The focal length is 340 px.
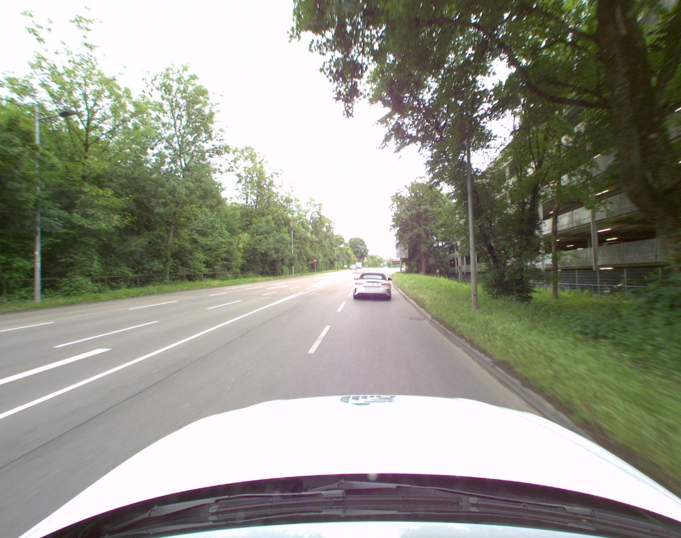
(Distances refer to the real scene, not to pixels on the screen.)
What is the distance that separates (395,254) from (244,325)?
145ft

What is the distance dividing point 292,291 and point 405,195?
29474 mm

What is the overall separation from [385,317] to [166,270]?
19.7 m

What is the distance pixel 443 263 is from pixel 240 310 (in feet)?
189

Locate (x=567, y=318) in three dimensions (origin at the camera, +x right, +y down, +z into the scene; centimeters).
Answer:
(555, 118, 798)

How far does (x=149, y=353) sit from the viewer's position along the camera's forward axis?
6539mm

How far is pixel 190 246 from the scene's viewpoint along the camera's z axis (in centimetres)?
2653

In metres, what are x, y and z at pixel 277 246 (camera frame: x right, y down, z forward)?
(-7.64, -2.79, 42.65)

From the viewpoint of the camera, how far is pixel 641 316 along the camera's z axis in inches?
216

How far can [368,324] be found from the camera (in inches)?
370

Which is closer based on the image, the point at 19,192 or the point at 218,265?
the point at 19,192

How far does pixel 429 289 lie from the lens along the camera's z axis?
18.5 m

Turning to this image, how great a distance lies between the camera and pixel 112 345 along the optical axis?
725cm

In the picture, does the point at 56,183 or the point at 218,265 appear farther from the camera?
the point at 218,265

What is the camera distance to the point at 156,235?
74.5 feet

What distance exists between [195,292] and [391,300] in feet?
41.7

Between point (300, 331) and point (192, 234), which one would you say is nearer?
point (300, 331)

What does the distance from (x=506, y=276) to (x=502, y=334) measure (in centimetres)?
900

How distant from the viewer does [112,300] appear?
17275mm

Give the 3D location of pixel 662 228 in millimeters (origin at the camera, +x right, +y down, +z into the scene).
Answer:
(6260, -772, 6217)

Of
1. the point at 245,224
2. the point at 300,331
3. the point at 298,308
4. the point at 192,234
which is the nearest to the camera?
the point at 300,331

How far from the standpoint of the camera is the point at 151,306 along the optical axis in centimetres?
1446

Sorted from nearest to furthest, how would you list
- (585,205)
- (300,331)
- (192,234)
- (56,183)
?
(300,331), (585,205), (56,183), (192,234)
